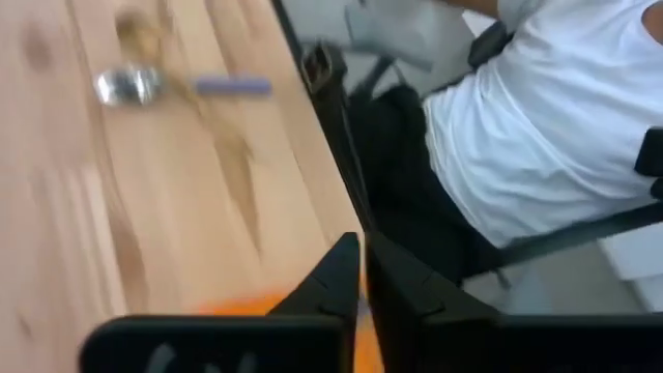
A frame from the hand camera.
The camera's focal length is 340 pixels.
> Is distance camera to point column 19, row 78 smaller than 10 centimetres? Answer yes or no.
No
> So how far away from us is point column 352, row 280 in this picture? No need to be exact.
7 centimetres
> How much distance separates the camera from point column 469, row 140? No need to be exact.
58 centimetres
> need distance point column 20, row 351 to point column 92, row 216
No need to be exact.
9 centimetres
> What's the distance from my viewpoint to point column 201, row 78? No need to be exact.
33 centimetres
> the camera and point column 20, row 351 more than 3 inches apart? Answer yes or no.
Yes
